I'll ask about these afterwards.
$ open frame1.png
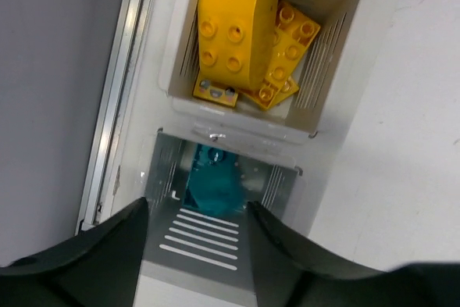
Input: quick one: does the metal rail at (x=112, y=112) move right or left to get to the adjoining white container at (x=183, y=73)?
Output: right
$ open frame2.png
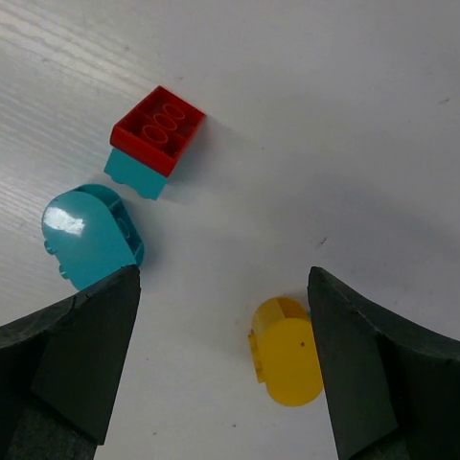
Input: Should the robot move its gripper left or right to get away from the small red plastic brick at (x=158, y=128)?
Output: right
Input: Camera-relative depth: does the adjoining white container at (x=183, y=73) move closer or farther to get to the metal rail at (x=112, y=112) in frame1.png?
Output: farther
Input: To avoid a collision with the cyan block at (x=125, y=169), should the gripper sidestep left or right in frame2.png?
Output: right
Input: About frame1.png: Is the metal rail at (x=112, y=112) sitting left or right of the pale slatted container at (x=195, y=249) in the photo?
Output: left
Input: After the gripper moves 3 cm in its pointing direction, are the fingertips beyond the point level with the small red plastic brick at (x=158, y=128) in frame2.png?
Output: no
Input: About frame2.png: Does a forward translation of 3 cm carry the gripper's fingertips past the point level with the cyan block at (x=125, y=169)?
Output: no
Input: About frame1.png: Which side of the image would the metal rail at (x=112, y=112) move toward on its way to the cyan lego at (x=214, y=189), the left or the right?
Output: right
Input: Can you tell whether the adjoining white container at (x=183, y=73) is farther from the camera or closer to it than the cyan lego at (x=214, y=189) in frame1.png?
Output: closer
